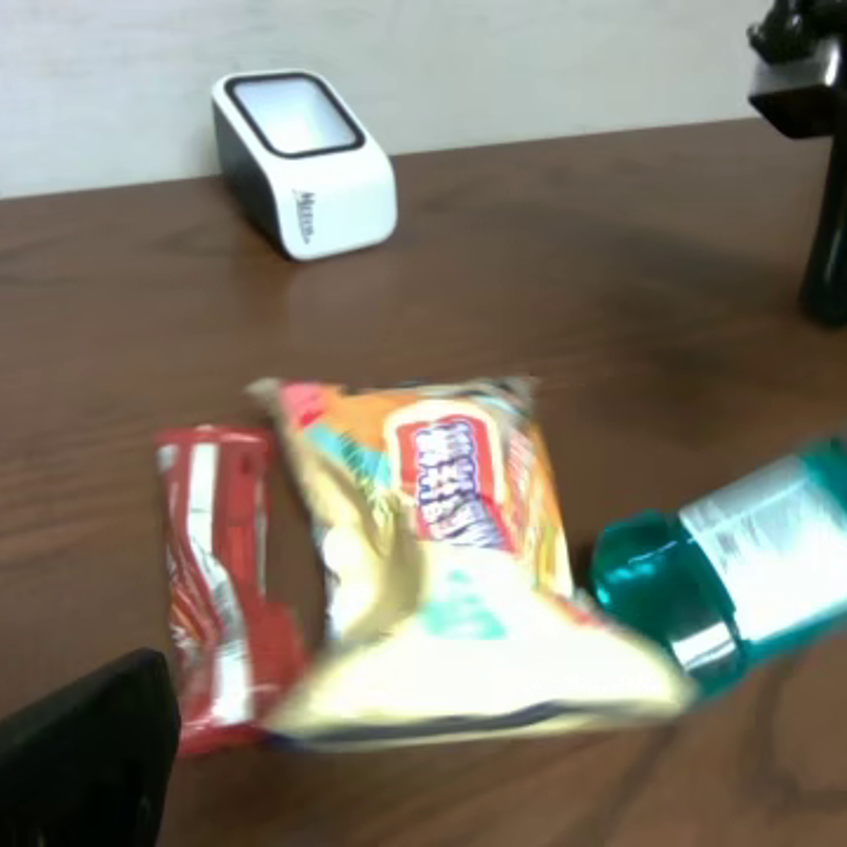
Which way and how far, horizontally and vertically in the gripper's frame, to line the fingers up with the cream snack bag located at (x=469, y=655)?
0.8 inches to the left, then 3.8 inches down
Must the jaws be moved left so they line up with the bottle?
No
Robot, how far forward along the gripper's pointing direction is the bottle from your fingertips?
~6.4 inches
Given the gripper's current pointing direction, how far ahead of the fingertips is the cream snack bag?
~4.4 inches
